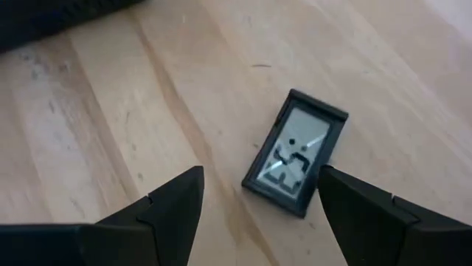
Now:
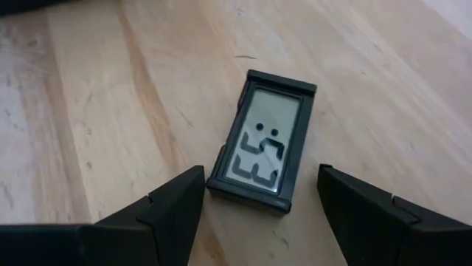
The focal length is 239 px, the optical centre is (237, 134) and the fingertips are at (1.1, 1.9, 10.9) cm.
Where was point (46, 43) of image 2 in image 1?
[76, 67]
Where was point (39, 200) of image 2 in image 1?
[105, 212]
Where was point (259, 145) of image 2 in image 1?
[289, 157]
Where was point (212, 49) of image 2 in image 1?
[229, 60]
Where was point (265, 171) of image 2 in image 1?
[290, 180]
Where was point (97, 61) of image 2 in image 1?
[126, 80]
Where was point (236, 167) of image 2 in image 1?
[267, 172]
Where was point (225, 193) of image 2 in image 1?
[256, 192]
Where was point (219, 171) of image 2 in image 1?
[253, 174]
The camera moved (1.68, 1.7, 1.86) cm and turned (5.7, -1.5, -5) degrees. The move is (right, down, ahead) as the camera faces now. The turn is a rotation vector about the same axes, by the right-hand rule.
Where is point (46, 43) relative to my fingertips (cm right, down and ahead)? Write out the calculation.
Match in image 1: (76, 67)
Lens distortion: small
Without the rotation = (76, 67) rotated by (-5.7, 1.5, 5) degrees = (94, 80)
Disparity in x = 94 - 46 = 48 px
Pixels from centre = 94 - 237 = -143 px
Depth = (focal length * move right - pixels from centre * move ahead) / disparity = (239 * 1.68 - (-143) * 1.86) / 48 = (401.52 - (-265.98)) / 48 = 667.5 / 48 = 13.9 cm
Right of the camera: about -11.3 cm
Down from the camera: about -5.3 cm
Offset = (right, down, depth) - fingertips = (-11.3, -5.3, 13.9) - (1.1, 1.9, 10.9) = (-12.4, -7.2, 3.0) cm
Would closing now pinch that exact spot? no
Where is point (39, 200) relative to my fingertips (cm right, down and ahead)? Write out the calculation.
Match in image 1: (105, 212)
Lens distortion: small
Without the rotation = (105, 212) rotated by (-5.7, 1.5, 5) degrees = (101, 226)
Disparity in x = 101 - 39 = 62 px
Pixels from centre = 101 - 237 = -136 px
Depth = (focal length * move right - pixels from centre * move ahead) / disparity = (239 * 1.68 - (-136) * 1.86) / 62 = (401.52 - (-252.96)) / 62 = 654.48 / 62 = 10.6 cm
Right of the camera = (x - centre x) * depth / focal length = (39 - 237) * 10.6 / 239 = -8.8 cm
Down from the camera = (y - centre y) * depth / focal length = (200 - 134) * 10.6 / 239 = 2.9 cm
Offset = (right, down, depth) - fingertips = (-8.8, 2.9, 10.6) - (1.1, 1.9, 10.9) = (-9.9, 1.0, -0.3) cm
Would closing now pinch that exact spot? no
